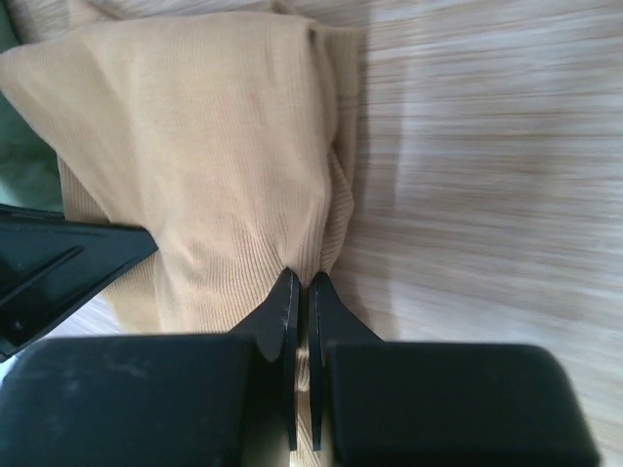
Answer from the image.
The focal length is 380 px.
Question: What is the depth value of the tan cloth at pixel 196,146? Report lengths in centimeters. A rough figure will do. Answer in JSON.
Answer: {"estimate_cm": 15}

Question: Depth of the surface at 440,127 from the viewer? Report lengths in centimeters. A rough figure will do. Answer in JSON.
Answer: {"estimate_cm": 11}

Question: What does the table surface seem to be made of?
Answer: It seems to be made of wood or a wood-look material.

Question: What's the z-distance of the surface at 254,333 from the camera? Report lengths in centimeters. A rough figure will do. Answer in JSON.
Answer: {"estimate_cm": 8}

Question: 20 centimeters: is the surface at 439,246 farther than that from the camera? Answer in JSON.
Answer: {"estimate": false}

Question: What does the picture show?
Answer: A black gripper is pinching a folded tan cloth on a light wood-grain surface, with something dark green and another black pointed part at the left.

